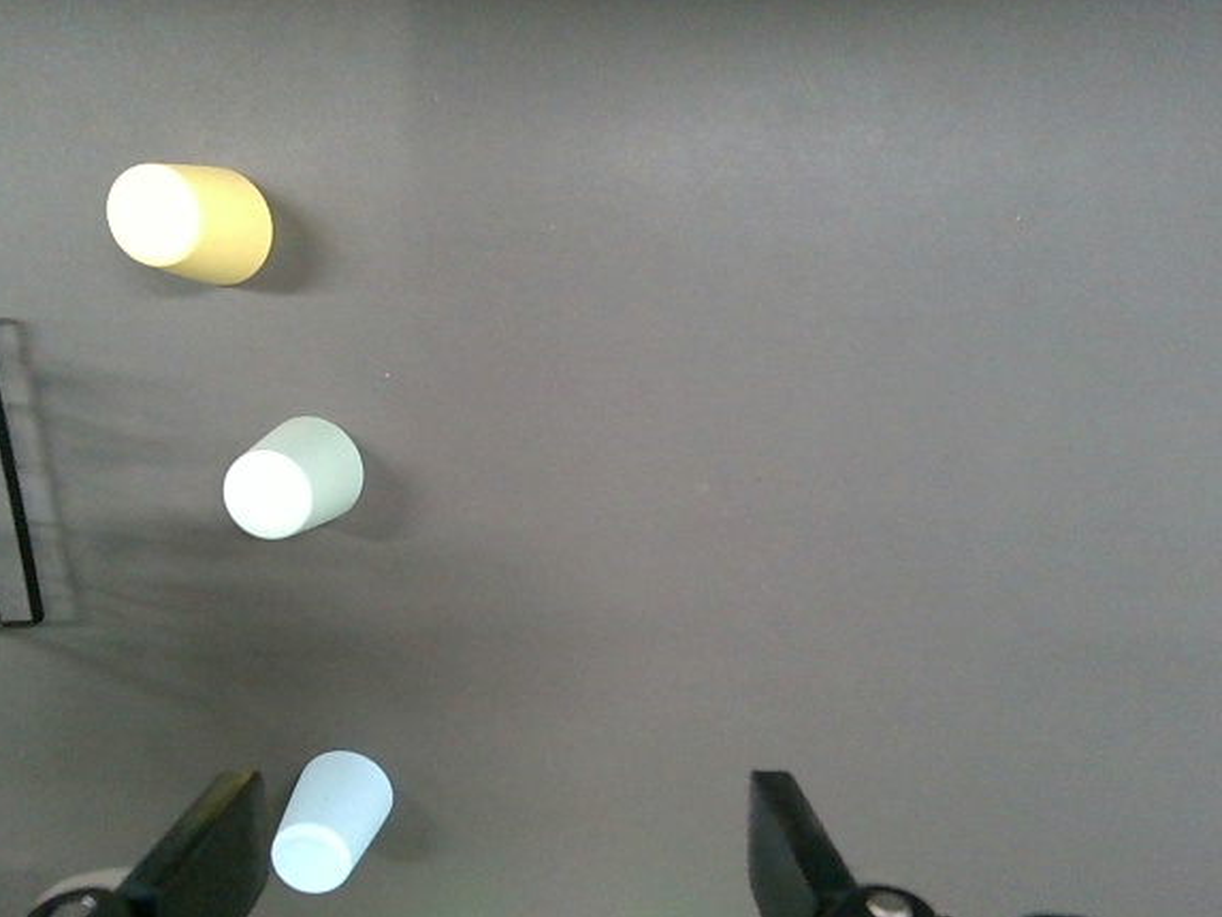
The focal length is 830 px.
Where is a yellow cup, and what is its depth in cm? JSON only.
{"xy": [190, 220], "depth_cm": 47.5}
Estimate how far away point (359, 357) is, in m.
0.571
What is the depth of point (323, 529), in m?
0.604
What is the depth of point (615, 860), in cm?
66.0
